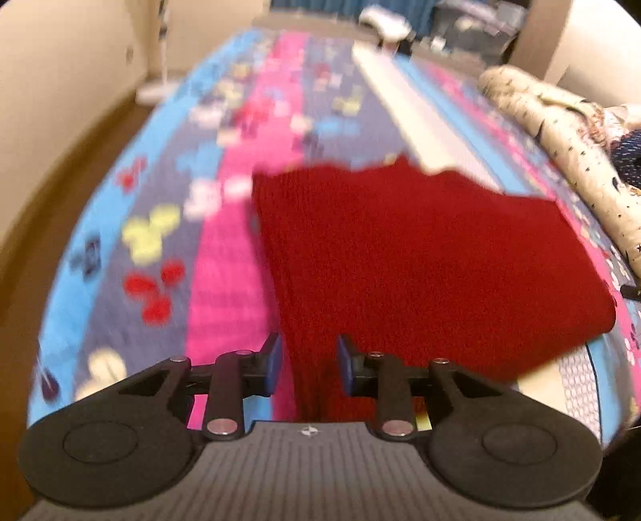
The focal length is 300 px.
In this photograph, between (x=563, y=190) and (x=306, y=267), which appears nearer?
(x=306, y=267)

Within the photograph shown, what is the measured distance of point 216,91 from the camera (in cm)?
51.5

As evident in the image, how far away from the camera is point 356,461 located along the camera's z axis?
51mm

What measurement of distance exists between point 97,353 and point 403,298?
0.258 m

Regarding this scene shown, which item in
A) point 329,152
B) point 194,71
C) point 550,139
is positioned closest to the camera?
point 329,152

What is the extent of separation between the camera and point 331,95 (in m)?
0.592

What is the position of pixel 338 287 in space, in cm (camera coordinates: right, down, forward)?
(2.1, 1.5, 24.0)

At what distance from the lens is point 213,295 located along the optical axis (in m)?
0.238

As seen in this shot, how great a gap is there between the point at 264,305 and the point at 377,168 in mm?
239

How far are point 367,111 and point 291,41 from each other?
749 mm

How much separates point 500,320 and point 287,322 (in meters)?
0.210

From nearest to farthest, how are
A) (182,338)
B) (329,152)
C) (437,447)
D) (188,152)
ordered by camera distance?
(437,447) < (182,338) < (188,152) < (329,152)

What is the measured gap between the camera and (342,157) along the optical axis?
42.1 cm

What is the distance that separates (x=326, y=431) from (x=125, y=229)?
0.957ft

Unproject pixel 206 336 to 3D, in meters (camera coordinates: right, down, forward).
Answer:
(-0.081, 0.052, 0.215)

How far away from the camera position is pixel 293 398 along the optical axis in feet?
0.631

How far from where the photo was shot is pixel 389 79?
810 millimetres

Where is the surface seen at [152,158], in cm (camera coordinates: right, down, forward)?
(-21.6, -14.9, 34.3)

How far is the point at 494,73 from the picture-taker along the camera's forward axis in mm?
1030

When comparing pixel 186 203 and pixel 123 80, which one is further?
pixel 123 80

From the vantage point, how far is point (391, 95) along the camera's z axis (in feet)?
2.266

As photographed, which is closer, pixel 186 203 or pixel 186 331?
pixel 186 331

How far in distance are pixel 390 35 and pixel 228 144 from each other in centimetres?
181.9
